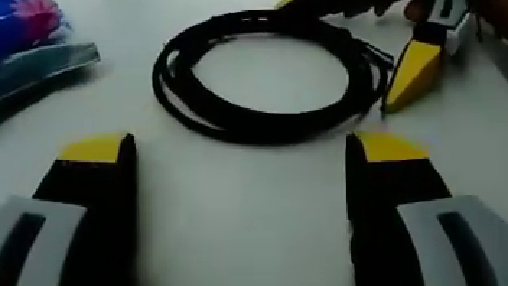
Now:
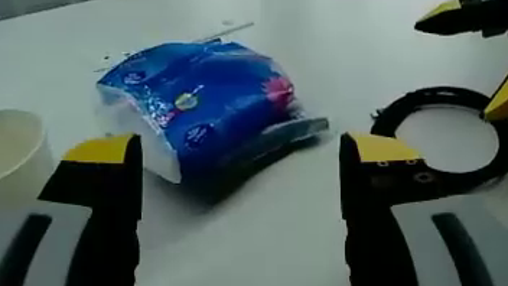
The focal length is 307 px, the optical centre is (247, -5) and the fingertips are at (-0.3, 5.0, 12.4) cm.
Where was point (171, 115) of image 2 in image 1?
out of view
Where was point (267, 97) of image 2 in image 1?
[16, 15]
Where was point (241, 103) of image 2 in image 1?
out of view
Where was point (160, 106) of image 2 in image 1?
out of view
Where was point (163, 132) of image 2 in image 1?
out of view
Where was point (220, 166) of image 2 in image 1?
out of view
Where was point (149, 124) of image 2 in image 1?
out of view
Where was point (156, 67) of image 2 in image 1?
out of view
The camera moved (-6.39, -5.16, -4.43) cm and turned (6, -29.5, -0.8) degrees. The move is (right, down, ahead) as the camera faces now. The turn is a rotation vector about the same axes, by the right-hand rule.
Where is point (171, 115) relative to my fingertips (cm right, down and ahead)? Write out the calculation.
Same point in image 1: out of view, so can't triangulate
Estimated depth ~ 18.3 cm
Right of the camera ~ -4.9 cm
Down from the camera ~ 7.7 cm
Offset = (right, down, depth) - fingertips = (-4.9, 7.7, 18.3) - (-0.3, 5.0, 12.4) = (-4.6, 2.7, 5.9) cm
Between the fingers? no
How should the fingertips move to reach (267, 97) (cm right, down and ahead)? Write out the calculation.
Same point in image 1: (16, 15)
Lens distortion: too large to triangulate
Estimated depth ~ 22.8 cm
Right of the camera ~ 1.6 cm
Down from the camera ~ 7.9 cm
Offset = (right, down, depth) - fingertips = (1.6, 7.9, 22.8) - (-0.3, 5.0, 12.4) = (1.9, 2.9, 10.4) cm
Between the fingers? no
